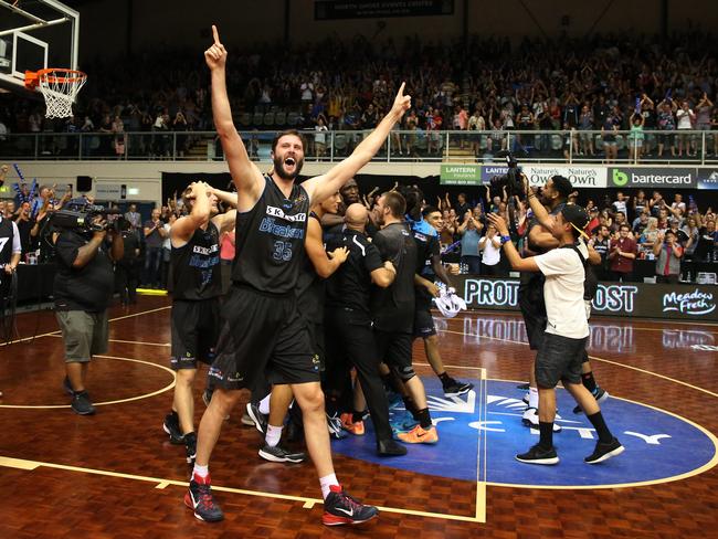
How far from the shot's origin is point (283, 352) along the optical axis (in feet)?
14.0

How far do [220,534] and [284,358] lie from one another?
3.52 ft

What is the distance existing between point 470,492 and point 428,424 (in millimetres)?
1181

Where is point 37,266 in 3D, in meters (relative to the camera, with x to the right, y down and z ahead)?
(-6.23, -0.05, 13.47)

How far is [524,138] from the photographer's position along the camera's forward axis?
62.1 feet

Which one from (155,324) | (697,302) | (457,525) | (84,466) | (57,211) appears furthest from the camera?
(697,302)

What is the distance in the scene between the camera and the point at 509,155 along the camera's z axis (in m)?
6.30

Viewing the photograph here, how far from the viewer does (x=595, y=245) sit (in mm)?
16109

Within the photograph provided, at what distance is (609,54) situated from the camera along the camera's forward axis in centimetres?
2448

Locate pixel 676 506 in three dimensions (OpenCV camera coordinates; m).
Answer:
(2.14, 1.59, 4.68)

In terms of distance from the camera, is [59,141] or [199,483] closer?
[199,483]

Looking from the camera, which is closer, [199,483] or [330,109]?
[199,483]

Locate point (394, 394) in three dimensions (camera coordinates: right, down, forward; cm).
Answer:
(38, 134, 742)

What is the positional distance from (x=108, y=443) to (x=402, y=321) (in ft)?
8.52

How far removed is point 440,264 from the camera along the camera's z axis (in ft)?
23.6

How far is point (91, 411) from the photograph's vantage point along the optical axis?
6461 millimetres

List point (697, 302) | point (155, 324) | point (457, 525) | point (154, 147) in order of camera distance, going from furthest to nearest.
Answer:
1. point (154, 147)
2. point (697, 302)
3. point (155, 324)
4. point (457, 525)

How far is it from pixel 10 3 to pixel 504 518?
13.1m

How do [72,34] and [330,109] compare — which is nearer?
[72,34]

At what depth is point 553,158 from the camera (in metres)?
18.8

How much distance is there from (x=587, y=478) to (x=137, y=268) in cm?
1220

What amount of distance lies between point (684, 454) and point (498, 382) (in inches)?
109

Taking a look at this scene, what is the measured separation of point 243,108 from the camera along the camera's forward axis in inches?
1027
